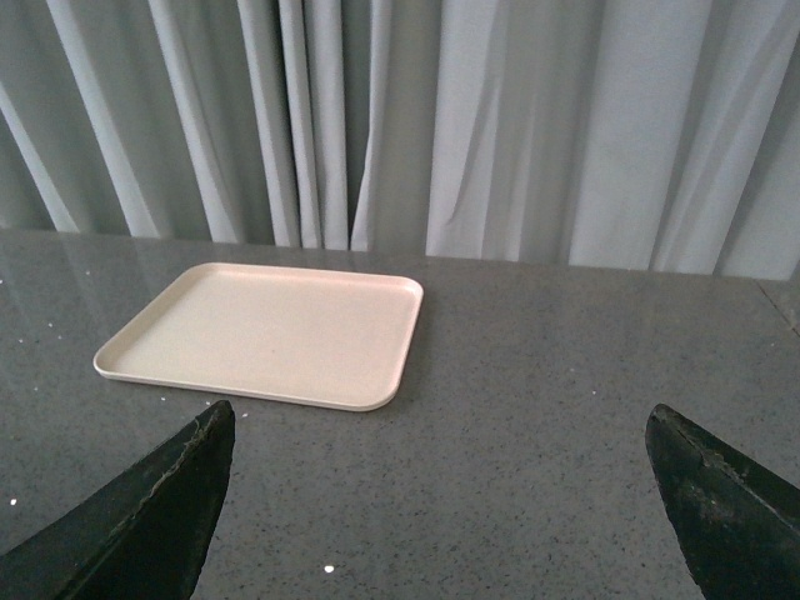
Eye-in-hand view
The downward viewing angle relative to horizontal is 31°.
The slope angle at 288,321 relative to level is 0°.
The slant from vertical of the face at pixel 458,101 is 6°.
